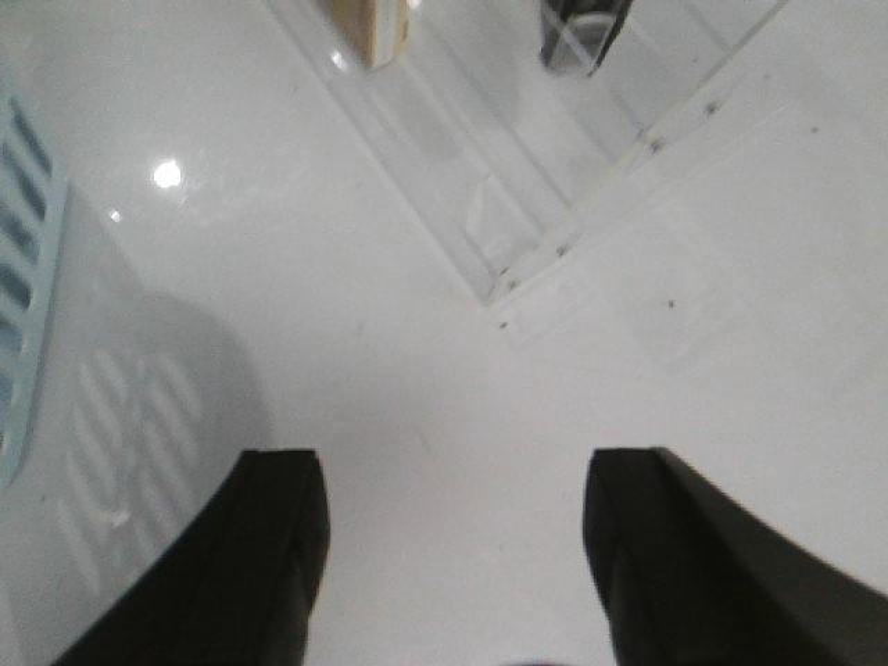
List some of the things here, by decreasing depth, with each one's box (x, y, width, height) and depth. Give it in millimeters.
- clear acrylic box: [266, 0, 514, 302], 370 mm
- black plastic part: [584, 450, 304, 216], 86 mm
- black plastic part: [56, 451, 273, 215], 82 mm

